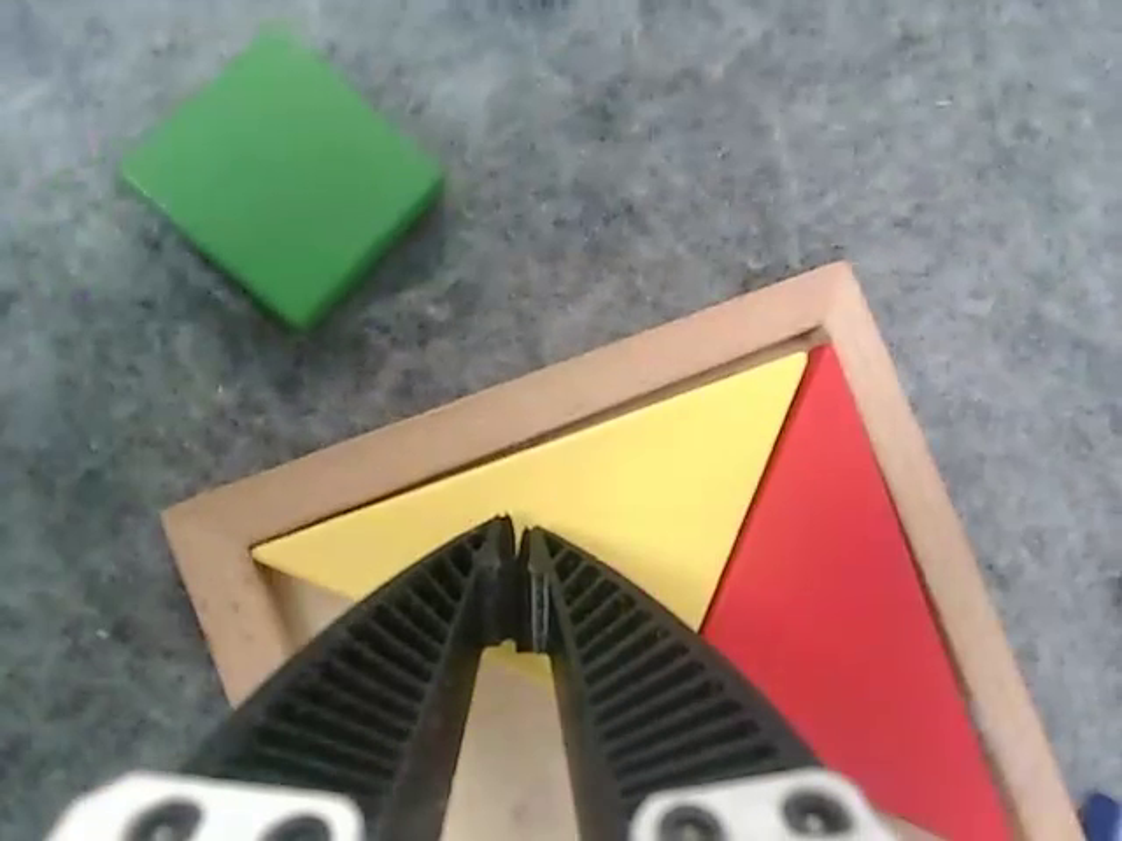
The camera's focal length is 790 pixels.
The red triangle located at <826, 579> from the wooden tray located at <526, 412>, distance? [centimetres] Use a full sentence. A string stretched from the red triangle located at <826, 579> to the wooden tray located at <526, 412> would measure 6.6 cm.
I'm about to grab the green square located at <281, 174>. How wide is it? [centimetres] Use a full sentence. Edge to edge, the green square located at <281, 174> spans 4.0 cm.
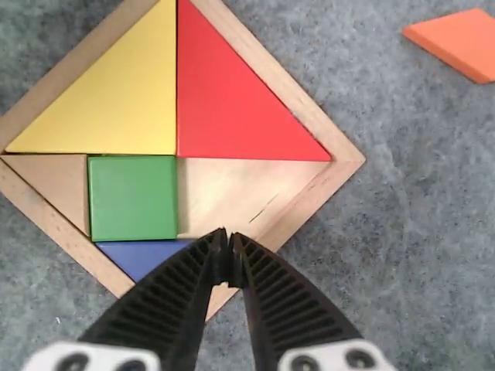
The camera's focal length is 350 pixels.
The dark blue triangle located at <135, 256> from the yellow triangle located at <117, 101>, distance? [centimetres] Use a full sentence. A string stretched from the dark blue triangle located at <135, 256> to the yellow triangle located at <117, 101> would measure 6.8 cm.
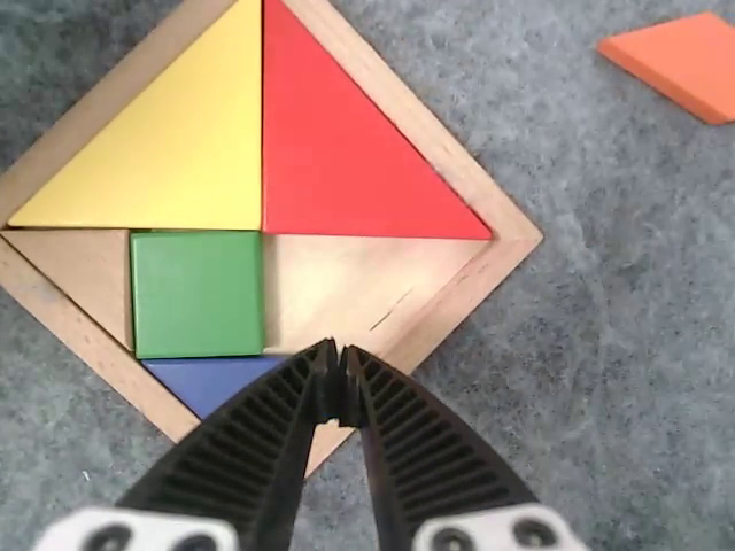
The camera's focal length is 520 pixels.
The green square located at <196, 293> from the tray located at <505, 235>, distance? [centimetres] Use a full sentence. A string stretched from the green square located at <196, 293> to the tray located at <505, 235> would measure 9.6 cm.
